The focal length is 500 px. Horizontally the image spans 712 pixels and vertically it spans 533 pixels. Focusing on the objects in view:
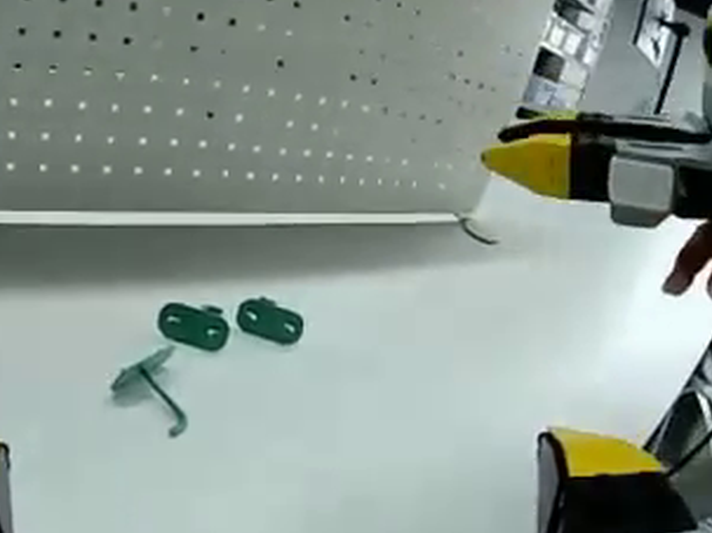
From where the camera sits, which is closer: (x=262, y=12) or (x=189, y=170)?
(x=262, y=12)

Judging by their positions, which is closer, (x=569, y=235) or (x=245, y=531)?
(x=245, y=531)

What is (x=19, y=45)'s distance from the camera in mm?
252

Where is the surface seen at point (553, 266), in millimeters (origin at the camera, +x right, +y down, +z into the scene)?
(264, 5, 629)

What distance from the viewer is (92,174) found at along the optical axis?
0.341 metres

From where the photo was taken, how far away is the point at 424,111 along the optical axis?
1.644 ft

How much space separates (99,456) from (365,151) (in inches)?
14.71

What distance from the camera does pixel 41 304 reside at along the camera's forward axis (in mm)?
270

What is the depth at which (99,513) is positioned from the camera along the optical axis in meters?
0.182

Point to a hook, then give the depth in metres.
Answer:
(151,386), 0.249 metres

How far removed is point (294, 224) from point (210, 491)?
306mm

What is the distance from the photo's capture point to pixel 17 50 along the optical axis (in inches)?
9.97

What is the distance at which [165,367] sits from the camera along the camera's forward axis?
0.273 m

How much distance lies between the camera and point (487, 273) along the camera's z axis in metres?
0.540

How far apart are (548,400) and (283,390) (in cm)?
21.9

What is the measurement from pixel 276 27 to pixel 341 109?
0.349 ft

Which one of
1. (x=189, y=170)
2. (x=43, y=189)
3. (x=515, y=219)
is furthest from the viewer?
(x=515, y=219)

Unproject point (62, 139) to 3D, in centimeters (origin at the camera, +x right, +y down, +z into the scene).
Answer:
(-21.3, -9.0, 31.0)
